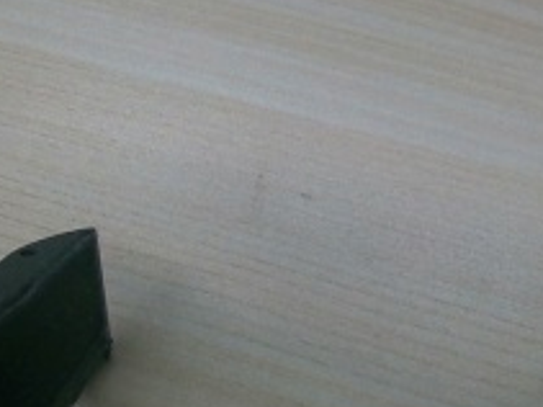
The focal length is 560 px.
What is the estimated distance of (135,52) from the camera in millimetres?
134

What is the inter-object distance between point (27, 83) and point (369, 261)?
0.283 ft

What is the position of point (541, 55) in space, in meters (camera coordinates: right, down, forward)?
(0.064, -0.035, 0.129)

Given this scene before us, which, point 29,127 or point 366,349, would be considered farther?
point 29,127

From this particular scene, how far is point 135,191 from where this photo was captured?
0.12 m

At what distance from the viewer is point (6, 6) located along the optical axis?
143mm

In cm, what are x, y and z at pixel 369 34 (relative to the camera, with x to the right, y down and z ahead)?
(2.4, -4.0, 13.3)

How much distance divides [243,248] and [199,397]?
29 millimetres

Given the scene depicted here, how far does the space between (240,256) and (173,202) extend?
0.02m

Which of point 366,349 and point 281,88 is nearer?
point 366,349

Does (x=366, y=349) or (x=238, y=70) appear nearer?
(x=366, y=349)

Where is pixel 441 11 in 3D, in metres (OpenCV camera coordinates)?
(0.042, -0.047, 0.136)

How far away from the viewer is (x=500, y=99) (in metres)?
0.12

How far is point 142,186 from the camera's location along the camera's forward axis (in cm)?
11.7

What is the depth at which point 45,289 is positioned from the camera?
7.0 cm

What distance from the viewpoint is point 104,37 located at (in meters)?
0.14

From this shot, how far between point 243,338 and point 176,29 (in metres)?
0.08

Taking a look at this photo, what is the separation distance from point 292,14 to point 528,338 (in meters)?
0.09

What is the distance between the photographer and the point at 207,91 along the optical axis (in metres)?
0.13

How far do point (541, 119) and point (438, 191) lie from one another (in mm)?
31

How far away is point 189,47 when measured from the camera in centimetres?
13.4
